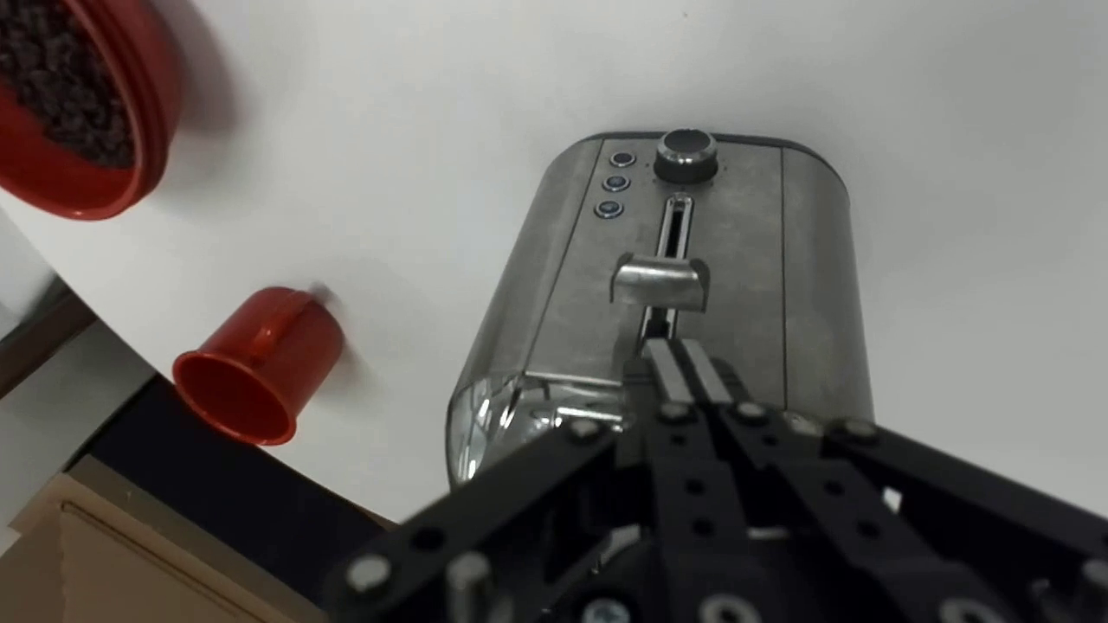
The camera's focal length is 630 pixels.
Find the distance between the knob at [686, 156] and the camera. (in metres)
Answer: 0.279 m
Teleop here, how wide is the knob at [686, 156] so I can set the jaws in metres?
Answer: 0.026 m
